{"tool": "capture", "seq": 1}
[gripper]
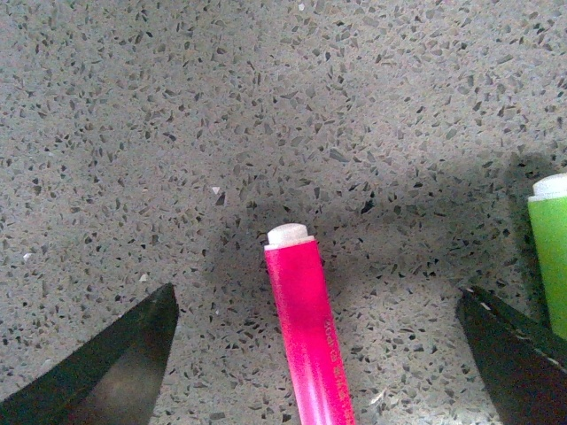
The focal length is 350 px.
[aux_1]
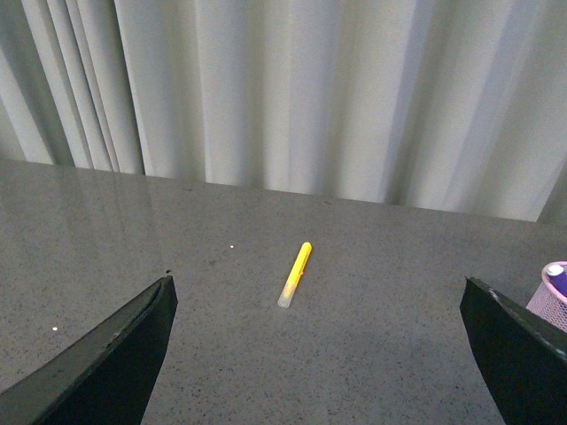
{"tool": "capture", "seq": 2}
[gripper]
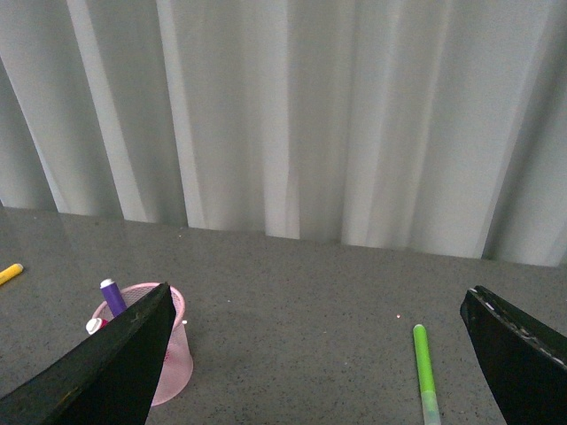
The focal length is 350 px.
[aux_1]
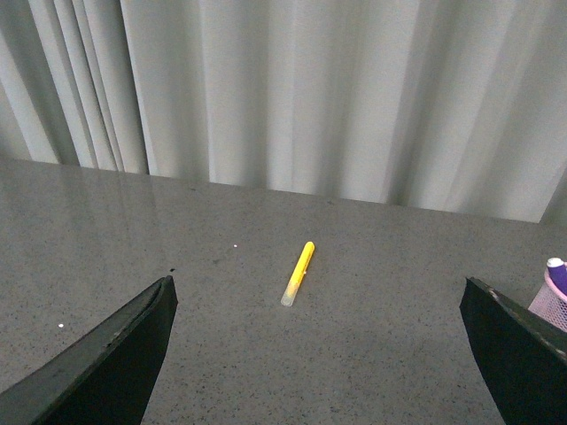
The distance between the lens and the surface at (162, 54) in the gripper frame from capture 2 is 579 mm.
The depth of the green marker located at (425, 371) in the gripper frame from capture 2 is 390 mm.
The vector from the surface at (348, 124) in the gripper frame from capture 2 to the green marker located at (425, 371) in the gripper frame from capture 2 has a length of 379 mm.
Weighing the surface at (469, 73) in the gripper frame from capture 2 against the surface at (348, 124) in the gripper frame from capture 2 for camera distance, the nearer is the surface at (469, 73) in the gripper frame from capture 2.
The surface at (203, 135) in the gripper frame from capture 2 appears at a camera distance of 592 mm.
